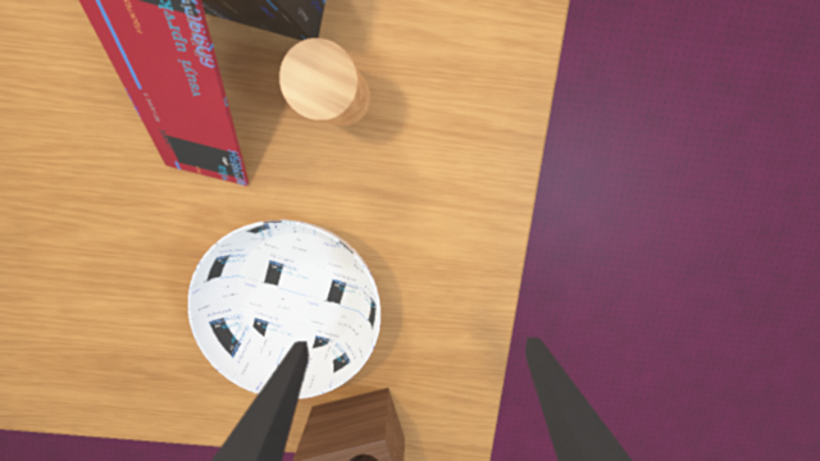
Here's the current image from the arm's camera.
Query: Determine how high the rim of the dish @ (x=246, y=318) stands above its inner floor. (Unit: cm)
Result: 4.2
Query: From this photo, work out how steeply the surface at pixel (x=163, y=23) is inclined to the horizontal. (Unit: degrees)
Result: 46
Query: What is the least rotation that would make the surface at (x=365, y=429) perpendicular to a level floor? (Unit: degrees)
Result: 0
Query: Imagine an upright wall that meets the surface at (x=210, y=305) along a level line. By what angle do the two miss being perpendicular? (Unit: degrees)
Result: 68
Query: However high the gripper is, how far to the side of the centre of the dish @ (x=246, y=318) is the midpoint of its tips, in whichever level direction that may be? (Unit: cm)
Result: 11.1
